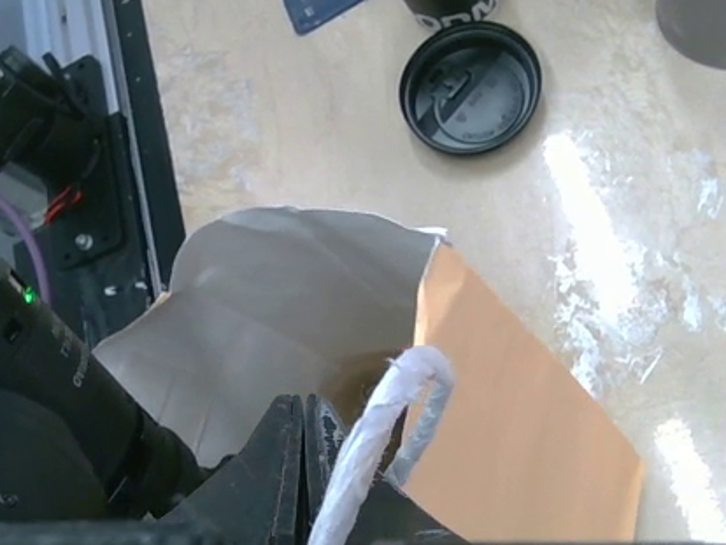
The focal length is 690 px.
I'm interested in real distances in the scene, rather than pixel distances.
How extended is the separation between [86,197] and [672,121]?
17.57 inches

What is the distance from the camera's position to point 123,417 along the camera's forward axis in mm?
159

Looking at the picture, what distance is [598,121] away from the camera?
0.461 m

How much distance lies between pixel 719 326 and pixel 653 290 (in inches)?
1.60

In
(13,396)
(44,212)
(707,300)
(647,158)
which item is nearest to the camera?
(13,396)

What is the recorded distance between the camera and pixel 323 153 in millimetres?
524

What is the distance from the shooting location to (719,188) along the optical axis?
424 mm

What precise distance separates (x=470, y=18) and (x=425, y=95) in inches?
2.33

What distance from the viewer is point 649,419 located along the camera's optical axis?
0.397 m

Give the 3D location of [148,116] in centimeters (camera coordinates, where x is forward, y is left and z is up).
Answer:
(59.7, 18.7, 13.5)

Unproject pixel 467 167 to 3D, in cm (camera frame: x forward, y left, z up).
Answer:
(48.2, -7.0, 7.1)

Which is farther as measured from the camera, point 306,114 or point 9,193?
point 9,193

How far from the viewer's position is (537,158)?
467mm

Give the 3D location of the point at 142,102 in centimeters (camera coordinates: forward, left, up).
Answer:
(60.3, 19.3, 14.9)

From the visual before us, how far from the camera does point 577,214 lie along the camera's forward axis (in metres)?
0.447

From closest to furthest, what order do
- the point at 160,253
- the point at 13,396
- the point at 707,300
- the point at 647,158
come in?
the point at 13,396 < the point at 707,300 < the point at 647,158 < the point at 160,253

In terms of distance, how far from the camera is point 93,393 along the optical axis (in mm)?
152

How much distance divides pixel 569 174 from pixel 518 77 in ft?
0.245

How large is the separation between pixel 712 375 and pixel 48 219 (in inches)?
20.30

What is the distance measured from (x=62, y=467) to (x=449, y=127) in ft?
1.339

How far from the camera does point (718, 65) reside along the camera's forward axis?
44.4cm

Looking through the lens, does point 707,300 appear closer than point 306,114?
Yes

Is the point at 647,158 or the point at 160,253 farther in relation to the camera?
the point at 160,253
